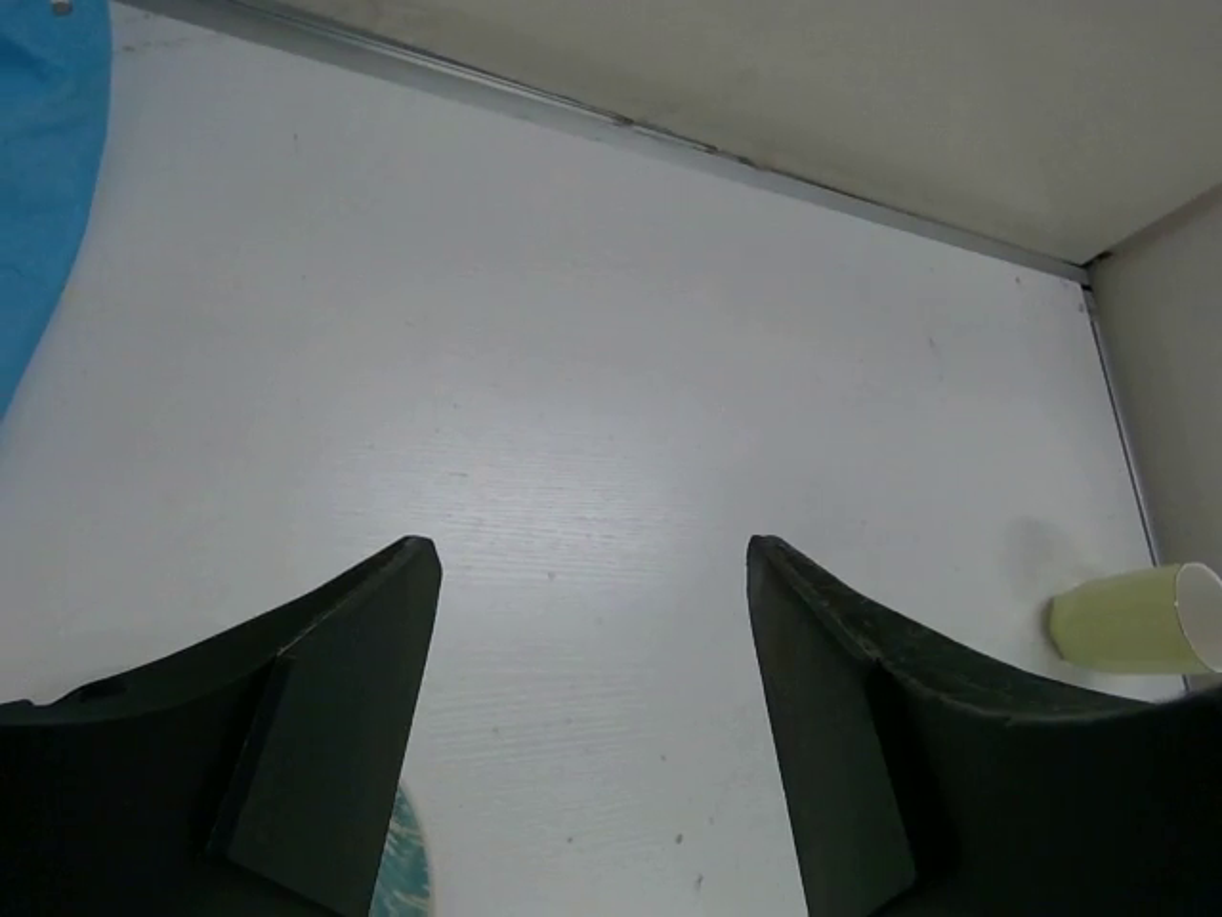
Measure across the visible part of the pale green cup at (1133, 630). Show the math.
Physical size ≈ 8.1 cm
Endpoints: (1133, 572), (1133, 673)
Size in pixels = 673 - 572 = 101 px
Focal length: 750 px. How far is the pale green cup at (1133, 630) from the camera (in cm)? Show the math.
Distance = focal length · physical size / size in pixels = 750 · 8.1 / 101 = 60.1 cm
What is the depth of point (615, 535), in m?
0.480
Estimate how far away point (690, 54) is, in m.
0.551
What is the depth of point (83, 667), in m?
0.340
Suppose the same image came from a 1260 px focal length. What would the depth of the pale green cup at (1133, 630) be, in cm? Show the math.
Distance = focal length · physical size / size in pixels = 1260 · 8.1 / 101 = 101.0 cm
